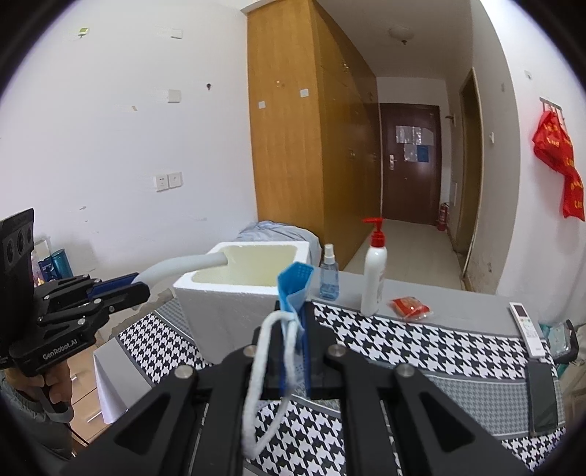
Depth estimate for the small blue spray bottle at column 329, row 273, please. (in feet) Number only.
1.6
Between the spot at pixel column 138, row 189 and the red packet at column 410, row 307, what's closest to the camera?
red packet at column 410, row 307
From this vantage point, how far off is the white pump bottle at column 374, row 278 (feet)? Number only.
1.3
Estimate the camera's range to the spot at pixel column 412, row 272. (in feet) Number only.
6.6
